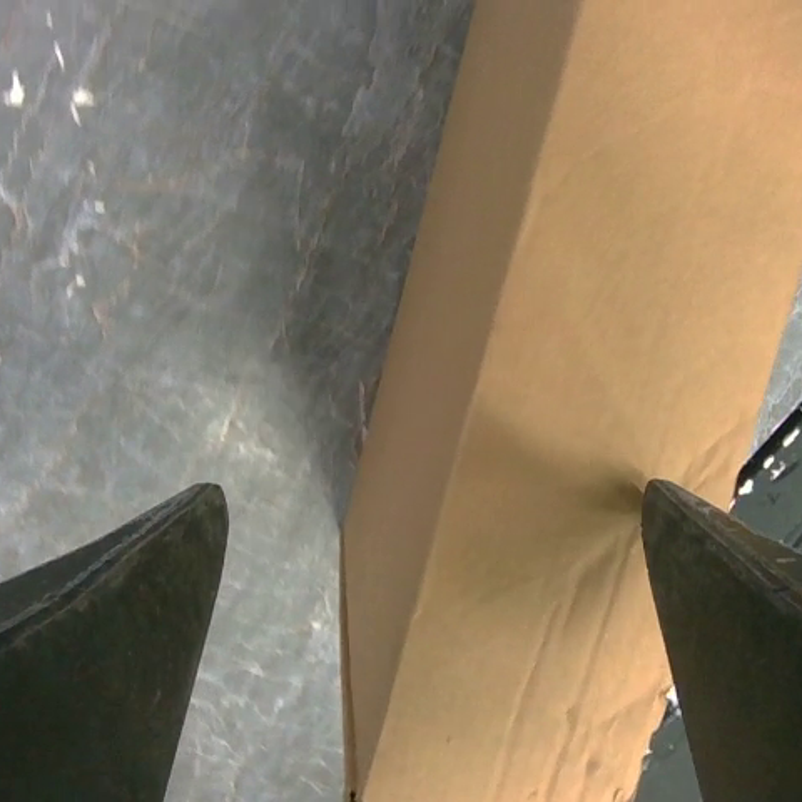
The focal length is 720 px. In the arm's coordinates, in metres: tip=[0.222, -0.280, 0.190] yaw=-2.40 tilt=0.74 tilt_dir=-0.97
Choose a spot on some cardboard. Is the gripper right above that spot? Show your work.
Cardboard: at (644, 132)
Spot straight below the gripper: (431, 493)
Offset right in the picture ≈ 0.041 m
Offset up in the picture ≈ 0.071 m
Picture right, in the arm's axes = (cos(yaw), sin(yaw)) = (cos(-2.40), sin(-2.40)) = (-0.737, -0.675)
Picture up, in the arm's axes = (-sin(yaw), cos(yaw)) = (0.675, -0.737)
Move = offset right · picture right + offset up · picture up = 0.041 · (-0.737, -0.675) + 0.071 · (0.675, -0.737) = (0.018, -0.080) m
Target = tip + move = (0.222, -0.280) + (0.018, -0.080) = (0.240, -0.360) m
Distance to move = √(0.018² + (-0.080)²) = 0.082 m
Lined up (within 0.02 m)? 0.082 ≥ 0.02, so no
